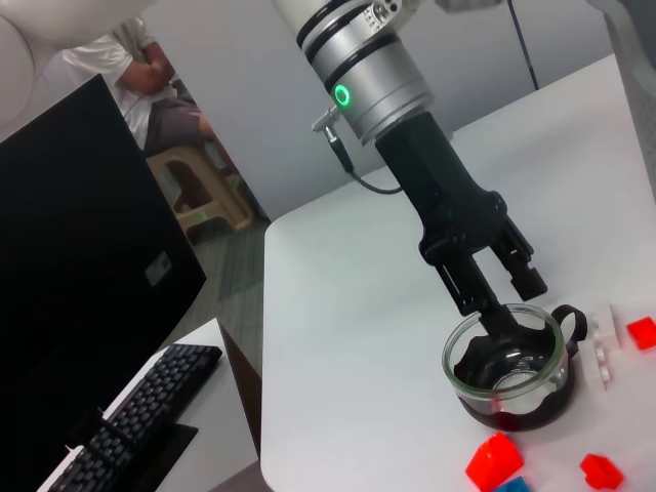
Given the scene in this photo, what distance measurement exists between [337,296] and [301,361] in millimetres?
79

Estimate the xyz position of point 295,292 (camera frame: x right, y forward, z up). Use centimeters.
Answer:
(-4.0, 63.6, -4.4)

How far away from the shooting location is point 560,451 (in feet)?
1.196

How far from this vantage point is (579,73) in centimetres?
70.7

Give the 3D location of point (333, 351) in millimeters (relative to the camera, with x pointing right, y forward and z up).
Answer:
(-1, 534, -87)

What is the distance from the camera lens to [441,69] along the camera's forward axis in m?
0.743

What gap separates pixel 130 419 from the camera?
887mm

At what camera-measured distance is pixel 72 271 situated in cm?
76.2

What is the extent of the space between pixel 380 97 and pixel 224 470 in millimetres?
550

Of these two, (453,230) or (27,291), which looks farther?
(27,291)

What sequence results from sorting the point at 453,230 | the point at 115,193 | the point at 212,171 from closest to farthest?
1. the point at 453,230
2. the point at 115,193
3. the point at 212,171

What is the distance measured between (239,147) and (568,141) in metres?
0.399

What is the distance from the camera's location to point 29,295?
716 millimetres

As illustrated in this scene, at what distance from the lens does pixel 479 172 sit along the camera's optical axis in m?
0.645

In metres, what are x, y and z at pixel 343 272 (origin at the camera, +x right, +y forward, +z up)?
(0.010, 0.622, -0.022)

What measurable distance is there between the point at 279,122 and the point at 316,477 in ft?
1.544

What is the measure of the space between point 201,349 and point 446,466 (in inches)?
24.57

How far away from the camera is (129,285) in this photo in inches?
33.06

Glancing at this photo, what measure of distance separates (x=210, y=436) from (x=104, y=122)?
430mm

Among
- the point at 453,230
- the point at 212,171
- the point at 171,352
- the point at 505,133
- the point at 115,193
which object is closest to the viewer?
the point at 453,230

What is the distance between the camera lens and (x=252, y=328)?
1.945 metres

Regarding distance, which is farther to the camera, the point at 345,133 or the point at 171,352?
the point at 171,352

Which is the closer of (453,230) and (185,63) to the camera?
(453,230)
